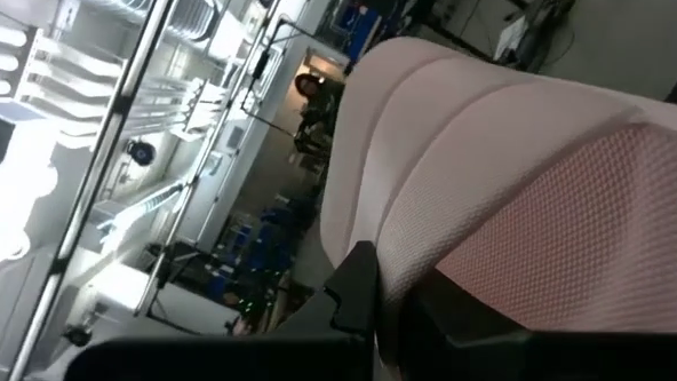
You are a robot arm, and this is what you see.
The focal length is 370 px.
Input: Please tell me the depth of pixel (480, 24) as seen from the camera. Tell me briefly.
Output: The camera is separated from pixel (480, 24) by 140.7 in.
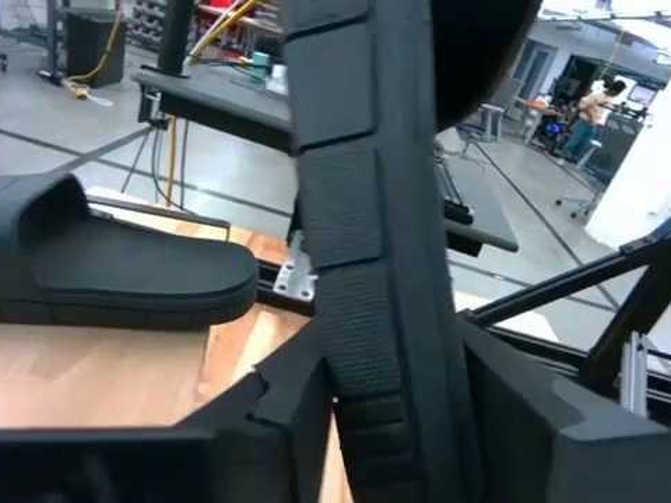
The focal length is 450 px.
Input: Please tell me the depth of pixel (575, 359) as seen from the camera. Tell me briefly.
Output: The camera is separated from pixel (575, 359) by 24.5 in.
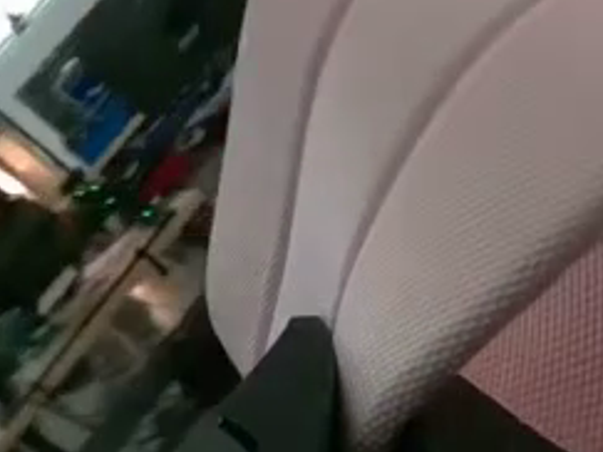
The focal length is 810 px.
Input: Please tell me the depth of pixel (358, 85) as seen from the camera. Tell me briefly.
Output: The camera is separated from pixel (358, 85) by 4.3 in.
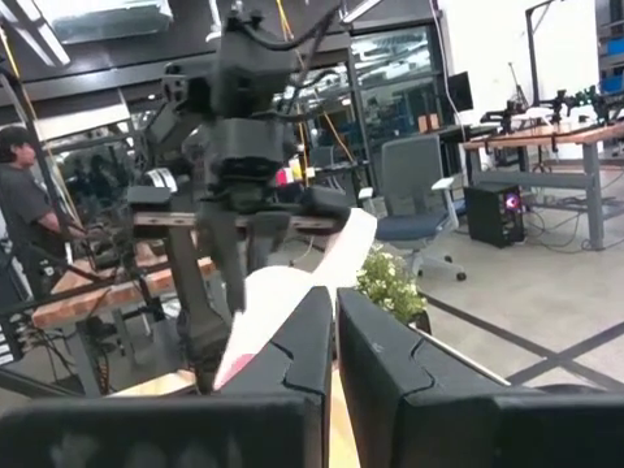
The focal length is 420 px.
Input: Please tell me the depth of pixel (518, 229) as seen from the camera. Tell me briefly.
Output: The camera is separated from pixel (518, 229) by 137.6 in.
